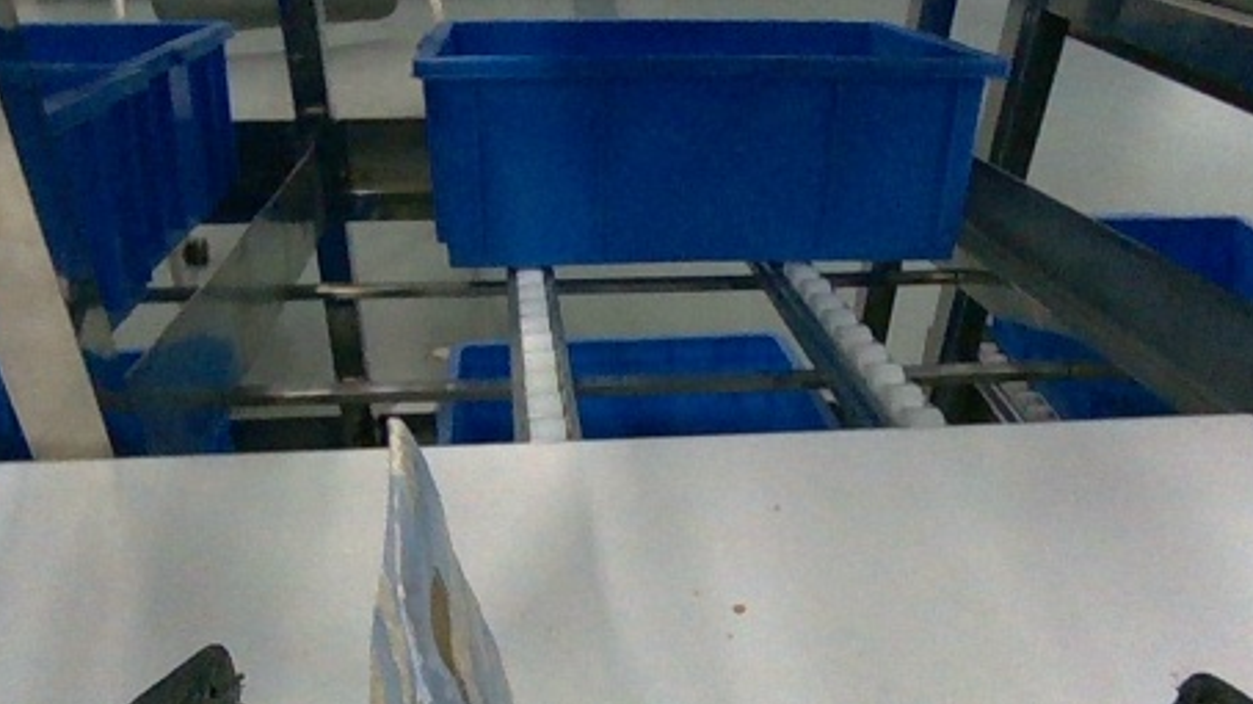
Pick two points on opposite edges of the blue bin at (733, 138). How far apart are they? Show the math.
Actual span ≈ 44.5 cm
Opposite edges: (430, 144), (974, 134)
Span in the image = √((974 − 430)² + (144 − 134)²) = 544 px
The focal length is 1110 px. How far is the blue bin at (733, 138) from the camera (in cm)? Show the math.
Distance = focal length × actual span / span in the image = 1110 × 44.5 / 544 = 90.8 cm
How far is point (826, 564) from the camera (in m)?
0.46
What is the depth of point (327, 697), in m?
0.40
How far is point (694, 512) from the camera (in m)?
0.48
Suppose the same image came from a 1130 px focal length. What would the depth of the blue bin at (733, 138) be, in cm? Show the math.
Distance = focal length × actual span / span in the image = 1130 × 44.5 / 544 = 92.4 cm
